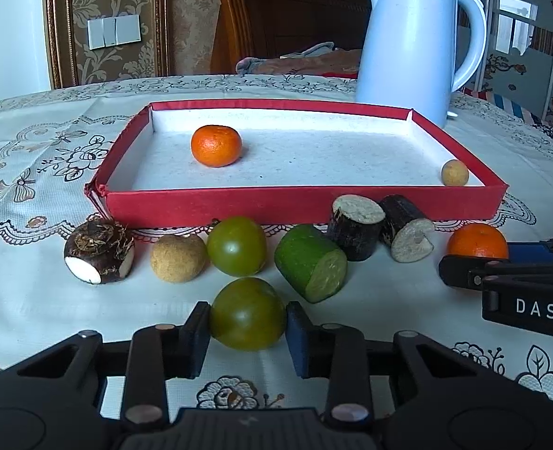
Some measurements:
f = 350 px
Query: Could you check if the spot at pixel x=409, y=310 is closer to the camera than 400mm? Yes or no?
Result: Yes
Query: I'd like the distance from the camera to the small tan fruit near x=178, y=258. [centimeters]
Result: Around 17.8cm.
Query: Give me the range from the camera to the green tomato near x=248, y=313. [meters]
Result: That's 0.137m.
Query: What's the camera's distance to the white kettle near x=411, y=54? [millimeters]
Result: Somewhere near 419mm.
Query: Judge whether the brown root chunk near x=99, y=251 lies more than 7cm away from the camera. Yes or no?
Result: Yes
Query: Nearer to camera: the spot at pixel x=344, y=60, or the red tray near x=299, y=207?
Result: Looks like the red tray near x=299, y=207.
